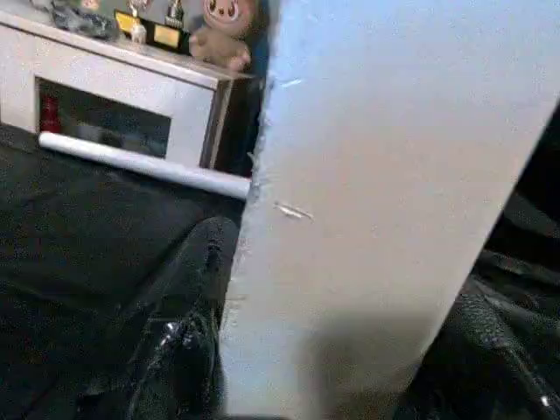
Compute the depth of pixel 248,380 in camera coordinates. [cm] Round it. Number only.
Answer: 7
